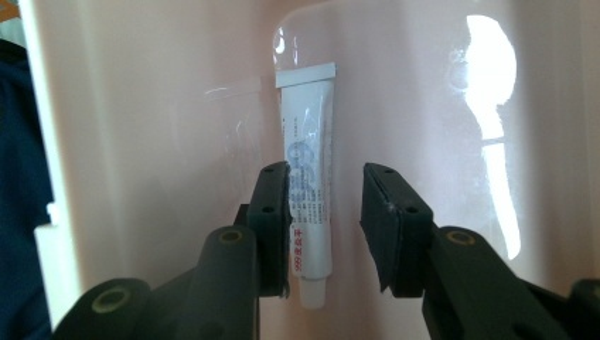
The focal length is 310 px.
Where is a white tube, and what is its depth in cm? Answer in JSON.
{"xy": [304, 84], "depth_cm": 16.2}
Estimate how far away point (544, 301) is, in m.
0.060
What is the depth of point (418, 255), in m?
0.074
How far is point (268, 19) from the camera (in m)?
0.167
